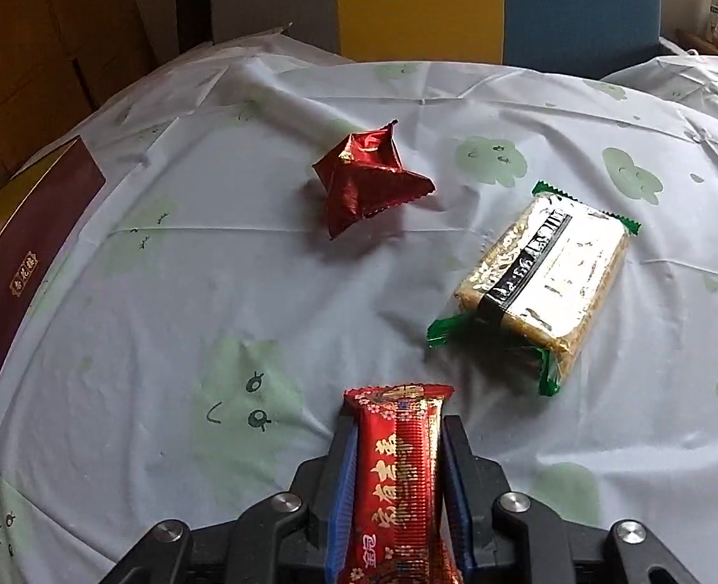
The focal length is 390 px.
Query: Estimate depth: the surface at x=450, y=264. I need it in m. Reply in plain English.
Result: Seen from the camera, the surface at x=450, y=264 lies at a depth of 0.166 m.
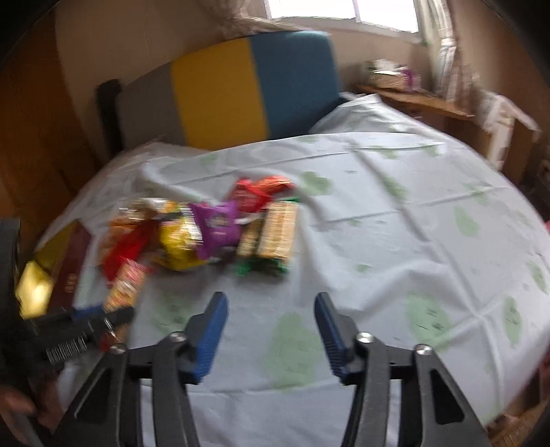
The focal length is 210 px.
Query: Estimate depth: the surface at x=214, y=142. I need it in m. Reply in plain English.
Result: Seen from the camera, the surface at x=214, y=142 lies at a depth of 0.889 m.
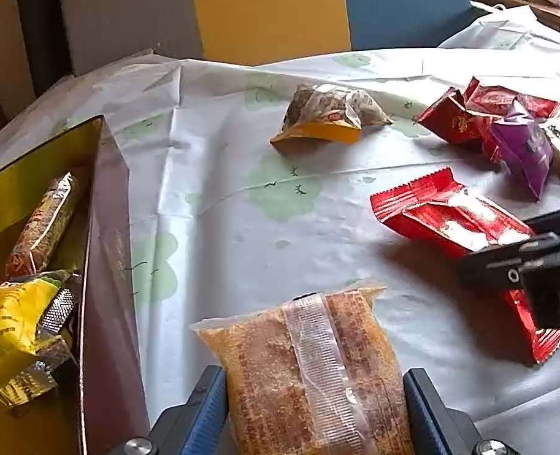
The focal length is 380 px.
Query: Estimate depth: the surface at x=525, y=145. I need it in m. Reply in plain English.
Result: Seen from the camera, the surface at x=525, y=145 lies at a depth of 0.196 m.
